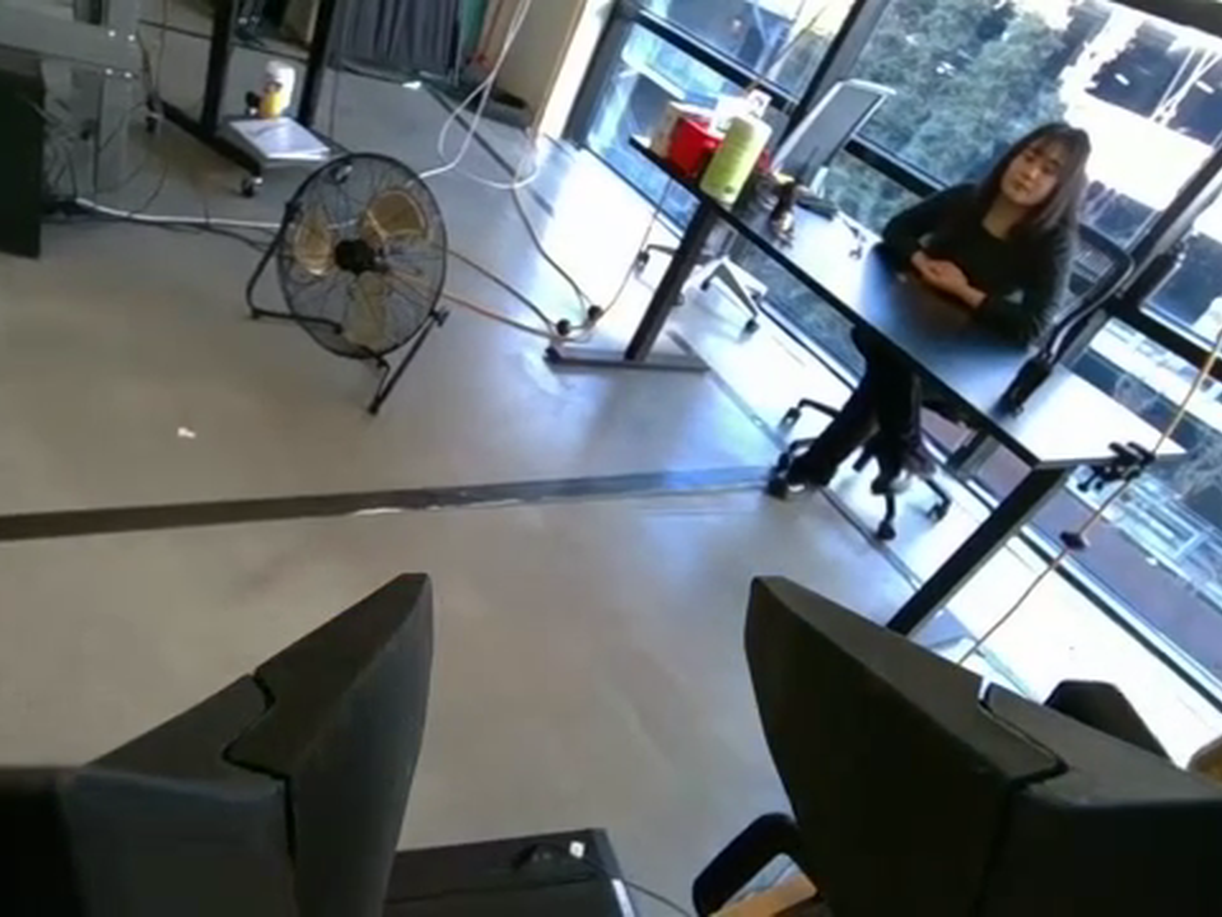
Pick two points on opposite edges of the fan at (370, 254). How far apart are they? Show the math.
Actual size ≈ 52.7 cm
Edges: (312, 335), (421, 184)
Size in pixels = √((421 - 312)² + (335 - 184)²) = 186 px
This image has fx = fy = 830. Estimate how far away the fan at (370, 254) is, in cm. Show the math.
Depth = focal length · actual size / size in pixels = 830 · 52.7 / 186 = 235.2 cm
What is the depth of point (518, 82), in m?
4.815
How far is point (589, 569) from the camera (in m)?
2.109
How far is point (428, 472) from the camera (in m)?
2.177
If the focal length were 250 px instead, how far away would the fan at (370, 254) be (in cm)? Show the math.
Depth = focal length · actual size / size in pixels = 250 · 52.7 / 186 = 70.8 cm
